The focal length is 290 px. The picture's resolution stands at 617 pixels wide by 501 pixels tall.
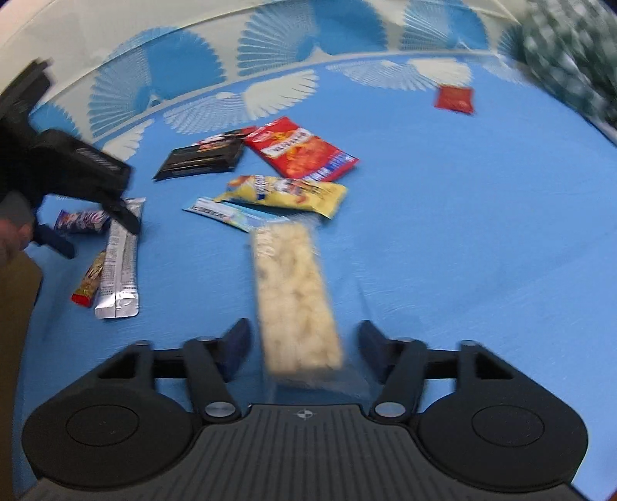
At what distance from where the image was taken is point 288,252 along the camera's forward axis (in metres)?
0.163

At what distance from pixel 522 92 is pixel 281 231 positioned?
51.8 centimetres

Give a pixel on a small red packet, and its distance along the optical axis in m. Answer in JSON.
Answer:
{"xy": [454, 99], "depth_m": 0.318}

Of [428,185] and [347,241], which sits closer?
[347,241]

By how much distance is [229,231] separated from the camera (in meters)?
0.230

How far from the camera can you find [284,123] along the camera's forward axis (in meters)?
0.313

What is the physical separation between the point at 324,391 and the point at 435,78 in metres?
0.485

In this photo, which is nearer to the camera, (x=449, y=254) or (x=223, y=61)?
(x=449, y=254)

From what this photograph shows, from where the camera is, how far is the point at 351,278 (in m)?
0.183

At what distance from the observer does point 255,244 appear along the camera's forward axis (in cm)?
17.0

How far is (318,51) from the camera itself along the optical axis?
41.2cm

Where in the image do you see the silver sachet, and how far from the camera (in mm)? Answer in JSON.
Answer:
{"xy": [119, 266], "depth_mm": 214}

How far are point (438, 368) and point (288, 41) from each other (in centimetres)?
51.7

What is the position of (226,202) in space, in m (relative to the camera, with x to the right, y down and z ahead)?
(-0.073, -0.051, 0.255)

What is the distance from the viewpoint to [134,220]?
0.216m

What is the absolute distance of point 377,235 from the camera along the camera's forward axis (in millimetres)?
201

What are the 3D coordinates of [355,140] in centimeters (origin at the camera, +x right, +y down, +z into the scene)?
(5.2, -12.4, 28.4)

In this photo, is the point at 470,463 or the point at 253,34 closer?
the point at 470,463

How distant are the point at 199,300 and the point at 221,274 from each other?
0.081 ft
